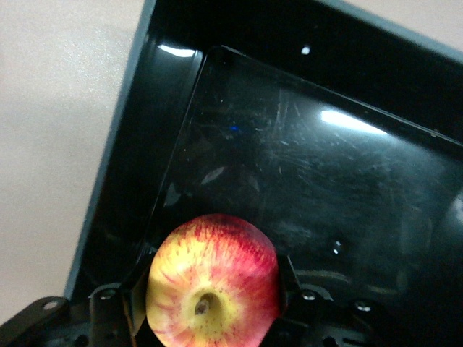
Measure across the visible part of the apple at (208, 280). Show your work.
Actual size ≈ 6.2 cm
Edges: (148, 280), (278, 280)
Size in the image = 278 − 148 = 130 px
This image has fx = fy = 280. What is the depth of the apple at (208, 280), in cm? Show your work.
Distance from the camera = focal length × actual size ÷ size in the image = 280 × 6.2 ÷ 130 = 13.4 cm
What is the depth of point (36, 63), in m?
0.20
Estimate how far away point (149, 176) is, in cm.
18.2
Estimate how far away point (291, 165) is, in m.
0.21
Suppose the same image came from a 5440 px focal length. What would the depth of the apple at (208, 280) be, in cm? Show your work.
Distance from the camera = focal length × actual size ÷ size in the image = 5440 × 6.2 ÷ 130 = 259.4 cm
